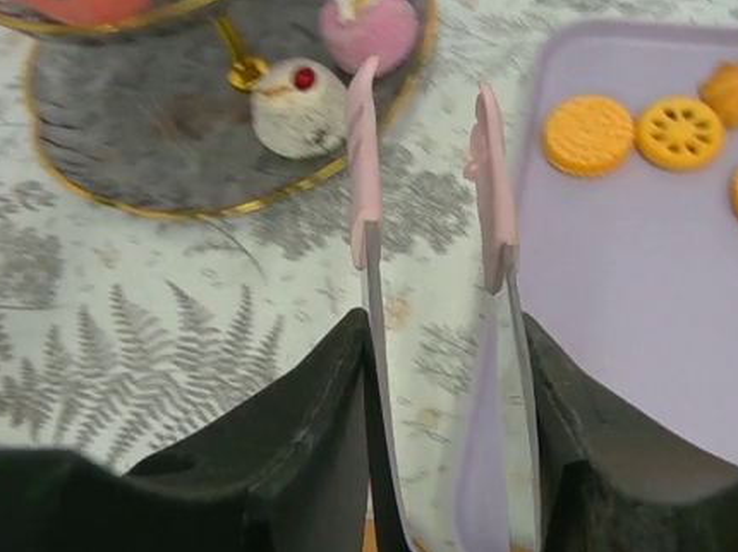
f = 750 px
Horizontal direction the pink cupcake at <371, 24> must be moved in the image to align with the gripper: right.
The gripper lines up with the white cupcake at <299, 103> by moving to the left.
